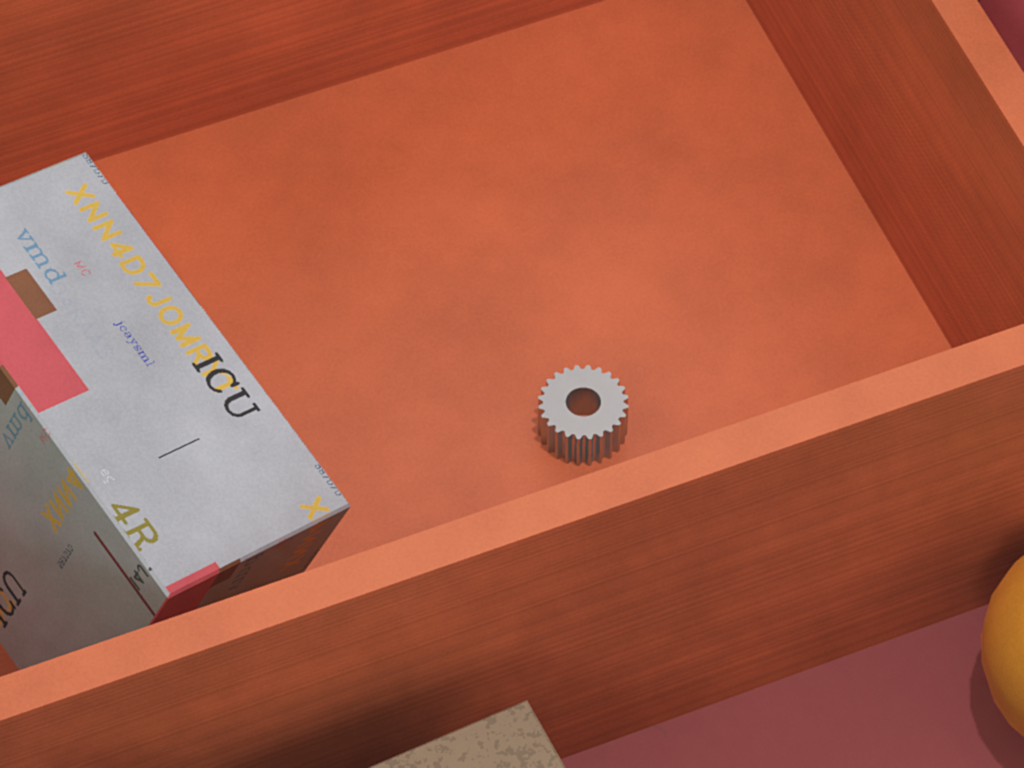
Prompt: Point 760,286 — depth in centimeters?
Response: 111.2 centimeters

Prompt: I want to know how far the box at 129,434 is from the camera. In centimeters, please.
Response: 94.4 centimeters

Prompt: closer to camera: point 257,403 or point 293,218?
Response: point 257,403

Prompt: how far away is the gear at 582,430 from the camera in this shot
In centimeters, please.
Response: 106.5 centimeters

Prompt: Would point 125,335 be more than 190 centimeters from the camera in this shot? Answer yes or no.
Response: no

